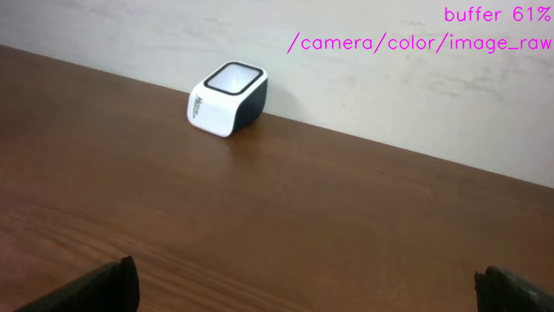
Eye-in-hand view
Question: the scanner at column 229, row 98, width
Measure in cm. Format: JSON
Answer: {"value_cm": 12.1}

